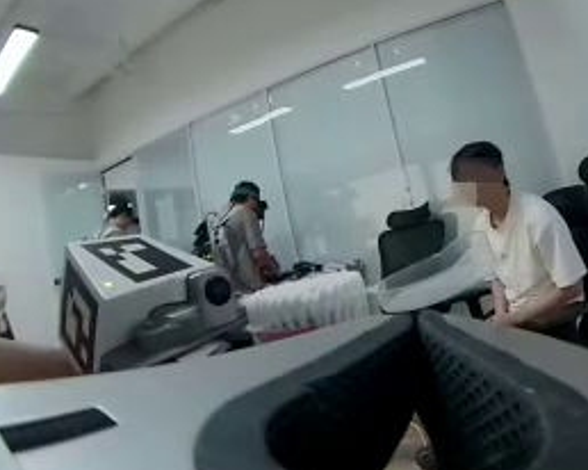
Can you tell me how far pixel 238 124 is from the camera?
11.612 ft

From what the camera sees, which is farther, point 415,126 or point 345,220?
point 345,220

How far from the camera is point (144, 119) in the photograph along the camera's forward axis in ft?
14.675

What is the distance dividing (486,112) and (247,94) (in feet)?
7.703

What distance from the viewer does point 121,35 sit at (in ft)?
12.351

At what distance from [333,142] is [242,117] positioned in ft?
3.641

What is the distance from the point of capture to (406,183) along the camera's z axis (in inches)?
102.52

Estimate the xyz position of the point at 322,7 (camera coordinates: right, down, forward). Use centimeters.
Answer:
(14.7, -205.4, 276.7)

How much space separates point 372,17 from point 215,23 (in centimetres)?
195.2

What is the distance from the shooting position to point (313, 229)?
3.188 metres

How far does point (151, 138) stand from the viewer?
441.9 cm

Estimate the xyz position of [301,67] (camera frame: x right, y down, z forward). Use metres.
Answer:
(0.008, -1.517, 2.988)

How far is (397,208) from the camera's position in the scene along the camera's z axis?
8.805 feet

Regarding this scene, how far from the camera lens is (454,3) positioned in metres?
2.082

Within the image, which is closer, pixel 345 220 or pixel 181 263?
pixel 181 263

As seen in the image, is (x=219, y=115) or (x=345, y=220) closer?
(x=345, y=220)

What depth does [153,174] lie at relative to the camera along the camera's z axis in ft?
14.744

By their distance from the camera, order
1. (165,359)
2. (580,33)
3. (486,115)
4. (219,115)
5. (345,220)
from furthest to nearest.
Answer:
(219,115)
(345,220)
(486,115)
(580,33)
(165,359)

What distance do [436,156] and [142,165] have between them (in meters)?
3.797

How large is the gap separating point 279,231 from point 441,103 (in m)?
1.902

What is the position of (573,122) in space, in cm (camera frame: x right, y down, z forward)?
(189.3, -70.9, 175.9)

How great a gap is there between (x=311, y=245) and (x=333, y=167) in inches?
29.04

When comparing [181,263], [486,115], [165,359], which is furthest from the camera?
[486,115]
